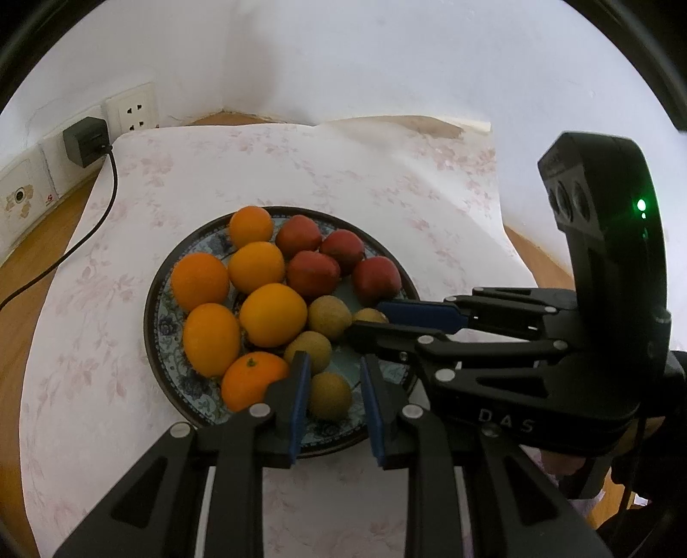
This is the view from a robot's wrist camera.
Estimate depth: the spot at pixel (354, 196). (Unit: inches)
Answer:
Looks like 10.5 in.
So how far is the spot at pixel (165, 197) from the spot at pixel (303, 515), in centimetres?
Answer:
The distance is about 27.5 cm.
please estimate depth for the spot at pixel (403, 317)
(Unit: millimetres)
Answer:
That's 156 mm.
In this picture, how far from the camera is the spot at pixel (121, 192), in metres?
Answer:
Looks like 0.185 m.
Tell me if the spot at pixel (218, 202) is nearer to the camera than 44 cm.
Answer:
Yes.
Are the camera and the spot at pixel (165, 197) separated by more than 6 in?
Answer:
Yes.
